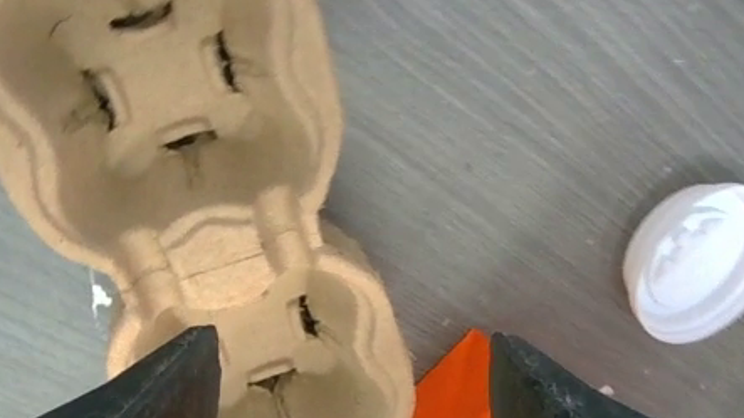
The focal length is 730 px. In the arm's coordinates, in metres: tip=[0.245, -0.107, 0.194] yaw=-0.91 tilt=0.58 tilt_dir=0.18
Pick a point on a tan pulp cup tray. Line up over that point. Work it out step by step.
Tan pulp cup tray: at (188, 178)
Spot straight below the gripper: (263, 213)
Gap right in the image ≈ -0.022 m
Gap up in the image ≈ 0.009 m
Image right, in the arm's axes = (cos(yaw), sin(yaw)) = (cos(-0.91), sin(-0.91)) = (0.614, -0.790)
Image up, in the arm's axes = (-sin(yaw), cos(yaw)) = (0.790, 0.614)
Move = gap right × image right + gap up × image up = -0.022 × (0.614, -0.790) + 0.009 × (0.790, 0.614) = (-0.006, 0.023) m
New position = tip + move = (0.245, -0.107) + (-0.006, 0.023) = (0.239, -0.084) m
Distance to move = √((-0.006)² + 0.023²) = 0.024 m
Lined up before moving (within 0.02 m)? 0.024 ≥ 0.02, so no
